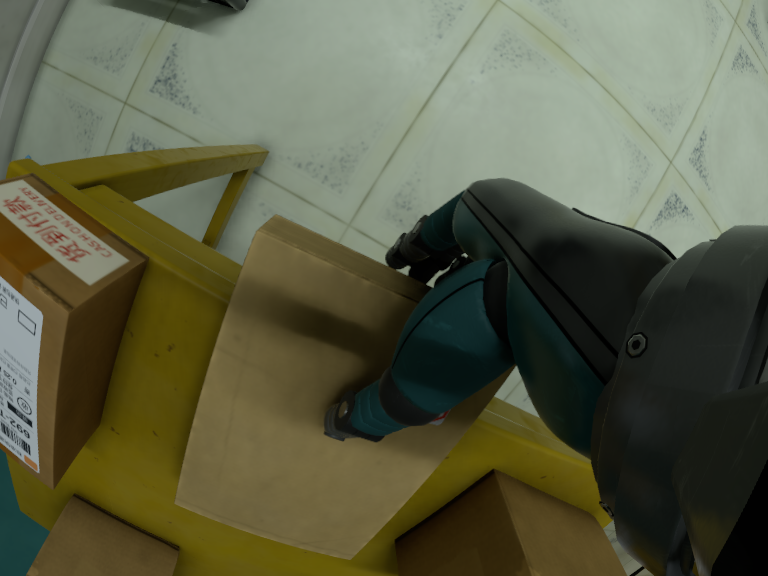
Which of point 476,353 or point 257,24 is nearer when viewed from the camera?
point 476,353

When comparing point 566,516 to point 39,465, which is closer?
point 39,465

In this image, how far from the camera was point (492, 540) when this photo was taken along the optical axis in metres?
0.199

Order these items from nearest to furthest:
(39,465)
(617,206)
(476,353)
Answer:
1. (476,353)
2. (39,465)
3. (617,206)

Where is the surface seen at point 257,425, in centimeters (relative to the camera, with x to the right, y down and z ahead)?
(-6.2, 6.7, 17.4)

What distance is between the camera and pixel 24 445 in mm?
137

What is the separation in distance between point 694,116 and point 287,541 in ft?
3.988

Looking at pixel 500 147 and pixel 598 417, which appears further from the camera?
pixel 500 147

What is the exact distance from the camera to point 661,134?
2.445 feet

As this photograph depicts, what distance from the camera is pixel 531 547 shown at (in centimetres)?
18.3

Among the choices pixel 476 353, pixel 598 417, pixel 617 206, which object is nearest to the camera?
pixel 598 417

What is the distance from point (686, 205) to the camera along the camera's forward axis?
2.679 ft

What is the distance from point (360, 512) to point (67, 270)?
0.201 metres

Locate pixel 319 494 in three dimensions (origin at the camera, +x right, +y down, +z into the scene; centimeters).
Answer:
(-3.7, 11.7, 19.4)

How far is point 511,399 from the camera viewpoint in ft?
3.270

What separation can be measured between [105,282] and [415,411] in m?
0.139

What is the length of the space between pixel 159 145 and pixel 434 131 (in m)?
0.596

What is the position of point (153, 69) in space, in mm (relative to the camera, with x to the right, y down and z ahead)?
(-503, -477, 639)

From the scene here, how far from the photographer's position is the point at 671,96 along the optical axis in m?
0.708

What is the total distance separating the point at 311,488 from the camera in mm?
192

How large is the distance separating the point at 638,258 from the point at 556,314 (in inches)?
0.76

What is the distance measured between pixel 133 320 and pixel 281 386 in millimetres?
103

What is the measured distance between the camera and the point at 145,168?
0.279 m
